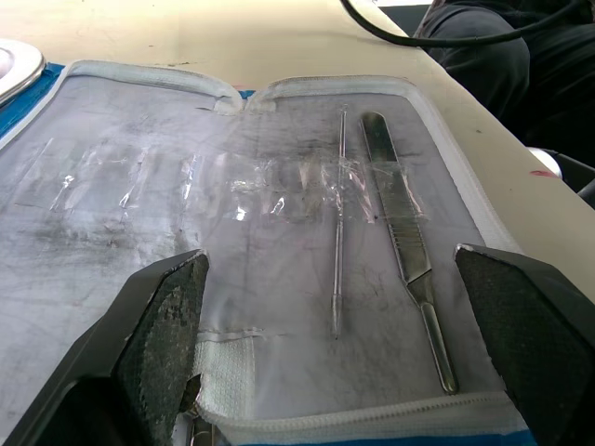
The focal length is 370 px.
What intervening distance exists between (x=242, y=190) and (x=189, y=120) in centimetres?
5.2

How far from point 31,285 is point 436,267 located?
0.361 ft

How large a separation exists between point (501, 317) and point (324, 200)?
6.1 centimetres

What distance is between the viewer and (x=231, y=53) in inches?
9.44

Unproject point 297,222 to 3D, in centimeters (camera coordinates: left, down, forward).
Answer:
(0.1, 0.0, 11.4)

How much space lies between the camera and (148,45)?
0.258 m

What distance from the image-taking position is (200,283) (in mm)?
92

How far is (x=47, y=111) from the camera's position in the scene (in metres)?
0.153

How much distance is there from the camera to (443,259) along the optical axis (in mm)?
105

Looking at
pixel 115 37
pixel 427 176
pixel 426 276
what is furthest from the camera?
pixel 115 37

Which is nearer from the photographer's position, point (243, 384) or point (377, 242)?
point (243, 384)

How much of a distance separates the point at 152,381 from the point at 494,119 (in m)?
0.178

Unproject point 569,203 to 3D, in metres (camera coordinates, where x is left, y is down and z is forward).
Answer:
(-0.095, -0.006, 0.130)

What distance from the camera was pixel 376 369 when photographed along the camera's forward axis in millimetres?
84

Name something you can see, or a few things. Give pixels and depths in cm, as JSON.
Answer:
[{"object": "flat steel handle", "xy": [400, 223], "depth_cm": 11.4}, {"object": "thin probe", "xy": [339, 231], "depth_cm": 11.1}]

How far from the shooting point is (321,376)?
8.3 centimetres

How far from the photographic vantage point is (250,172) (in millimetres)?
130
